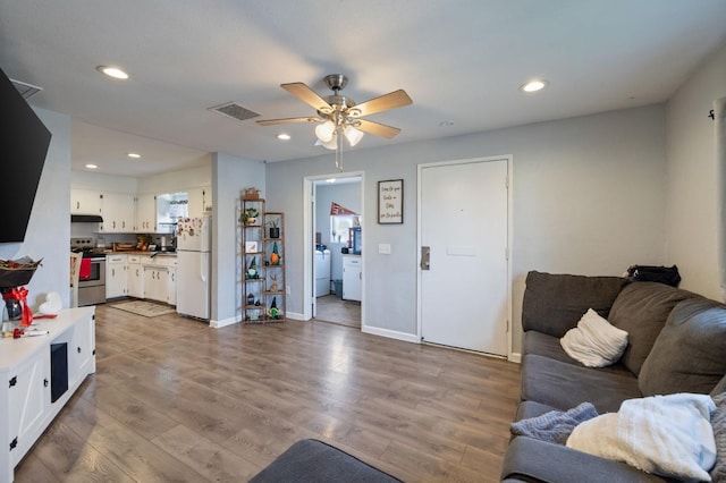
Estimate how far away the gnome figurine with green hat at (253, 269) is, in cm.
475.8
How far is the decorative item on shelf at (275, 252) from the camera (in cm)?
481.6
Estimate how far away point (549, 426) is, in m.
1.310
